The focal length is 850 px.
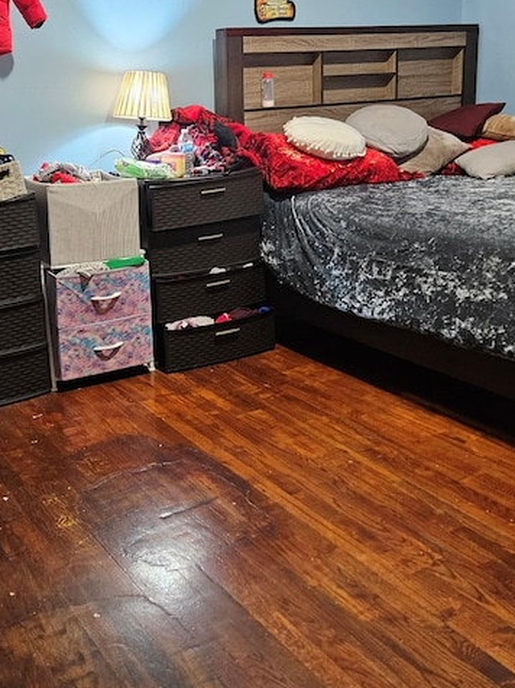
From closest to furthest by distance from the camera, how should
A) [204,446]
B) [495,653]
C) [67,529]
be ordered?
1. [495,653]
2. [67,529]
3. [204,446]

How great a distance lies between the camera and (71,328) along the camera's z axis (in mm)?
3219

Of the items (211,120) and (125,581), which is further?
(211,120)

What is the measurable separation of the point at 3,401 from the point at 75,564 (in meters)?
1.13

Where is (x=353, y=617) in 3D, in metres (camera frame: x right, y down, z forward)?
(0.21, 0.60, 1.98)

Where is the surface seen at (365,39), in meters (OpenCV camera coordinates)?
(0.56, -1.57, 4.30)

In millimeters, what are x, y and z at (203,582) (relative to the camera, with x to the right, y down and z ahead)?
(-135, 570, 2100)

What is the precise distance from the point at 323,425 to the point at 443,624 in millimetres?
1090

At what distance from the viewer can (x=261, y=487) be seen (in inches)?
100

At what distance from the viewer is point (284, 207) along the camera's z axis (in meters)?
3.55

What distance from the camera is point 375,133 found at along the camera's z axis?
3.99 m

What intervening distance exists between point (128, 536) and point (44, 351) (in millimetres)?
1128

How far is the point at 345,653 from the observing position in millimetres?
1868

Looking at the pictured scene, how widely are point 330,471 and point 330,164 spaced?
1535 mm

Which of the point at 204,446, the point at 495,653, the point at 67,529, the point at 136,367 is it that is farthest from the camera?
the point at 136,367

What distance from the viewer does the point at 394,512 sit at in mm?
2422

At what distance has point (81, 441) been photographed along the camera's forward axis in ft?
9.35

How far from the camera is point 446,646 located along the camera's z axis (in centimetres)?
190

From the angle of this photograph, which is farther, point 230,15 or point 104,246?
point 230,15

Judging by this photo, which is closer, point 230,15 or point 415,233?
point 415,233

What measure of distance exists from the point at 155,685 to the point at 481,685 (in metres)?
0.64

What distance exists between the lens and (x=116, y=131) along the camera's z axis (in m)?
3.70

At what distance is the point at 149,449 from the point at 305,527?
674mm
